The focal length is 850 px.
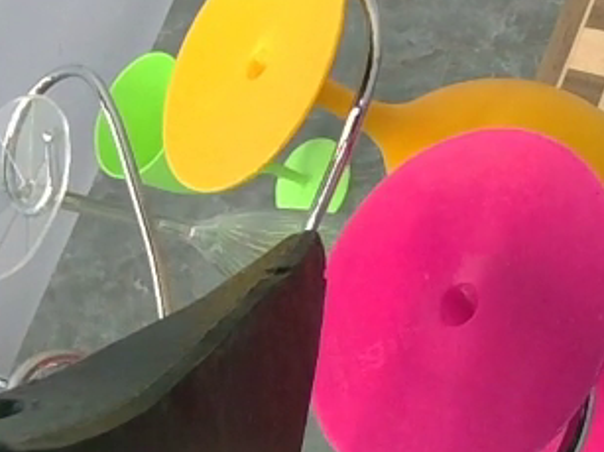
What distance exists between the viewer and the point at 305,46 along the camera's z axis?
21.1 cm

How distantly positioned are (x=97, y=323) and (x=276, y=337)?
0.719m

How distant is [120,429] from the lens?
0.245 ft

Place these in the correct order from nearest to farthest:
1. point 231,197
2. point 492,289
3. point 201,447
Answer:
point 201,447 → point 492,289 → point 231,197

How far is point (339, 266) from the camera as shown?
189 millimetres

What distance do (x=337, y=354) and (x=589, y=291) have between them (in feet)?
0.184

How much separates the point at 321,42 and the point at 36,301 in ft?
2.416

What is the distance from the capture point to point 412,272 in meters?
0.177

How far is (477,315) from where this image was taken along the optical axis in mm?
164

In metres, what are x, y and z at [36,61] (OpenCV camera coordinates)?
(-0.252, -0.163, 0.891)

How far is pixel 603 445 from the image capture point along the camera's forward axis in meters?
0.204

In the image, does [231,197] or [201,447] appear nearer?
[201,447]

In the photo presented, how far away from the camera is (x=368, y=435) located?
0.548 feet

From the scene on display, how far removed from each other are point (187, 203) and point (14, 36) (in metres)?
0.254

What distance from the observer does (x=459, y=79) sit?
2.005 ft

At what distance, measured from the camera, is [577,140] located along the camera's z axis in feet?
0.870

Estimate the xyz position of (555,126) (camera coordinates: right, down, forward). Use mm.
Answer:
(82, -32, 264)

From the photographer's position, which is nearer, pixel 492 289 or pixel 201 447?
pixel 201 447

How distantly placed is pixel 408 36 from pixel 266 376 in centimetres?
57.2

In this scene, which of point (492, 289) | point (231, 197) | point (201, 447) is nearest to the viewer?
point (201, 447)

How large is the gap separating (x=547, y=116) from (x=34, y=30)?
0.717 meters

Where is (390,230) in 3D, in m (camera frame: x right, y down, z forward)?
(0.019, 0.001, 0.184)
